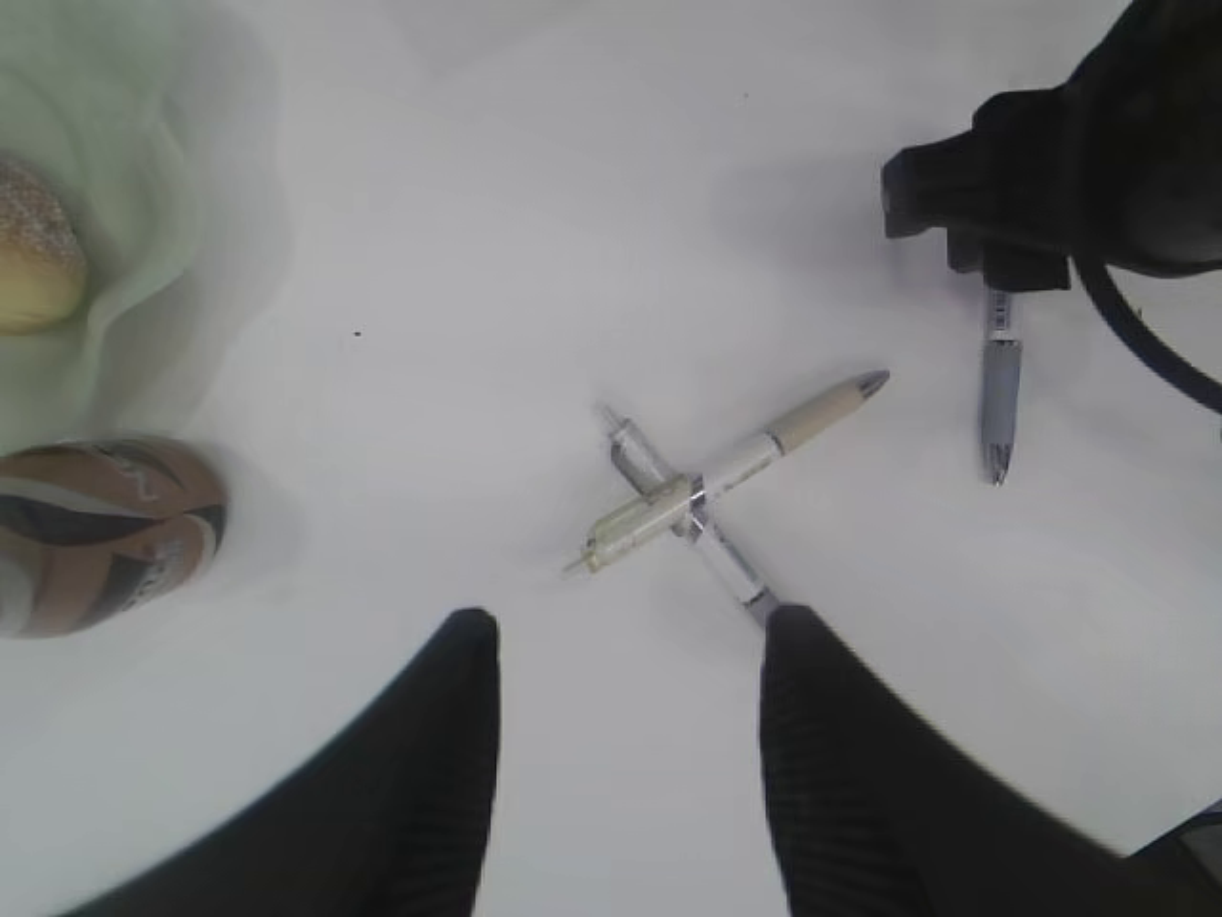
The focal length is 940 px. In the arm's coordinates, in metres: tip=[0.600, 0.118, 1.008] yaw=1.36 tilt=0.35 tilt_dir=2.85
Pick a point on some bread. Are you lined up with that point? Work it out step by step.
Bread: pixel (44, 272)
Where the gripper would land: (602, 498)
Gap right in the image: about -0.185 m
Gap up in the image: about 0.077 m
Image right, in the arm's axes = (cos(yaw), sin(yaw)) = (cos(1.36), sin(1.36)) = (0.209, 0.978)
Image up, in the arm's axes = (-sin(yaw), cos(yaw)) = (-0.978, 0.209)
Move = gap right * image right + gap up * image up = -0.185 * (0.209, 0.978) + 0.077 * (-0.978, 0.209) = (-0.114, -0.165) m
Goal = tip + move = (0.600, 0.118) + (-0.114, -0.165) = (0.486, -0.047) m
Distance to move = sqrt((-0.114)^2 + (-0.165)^2) = 0.201 m
Lined up (within 0.02 m)? 0.201 >= 0.02, so no
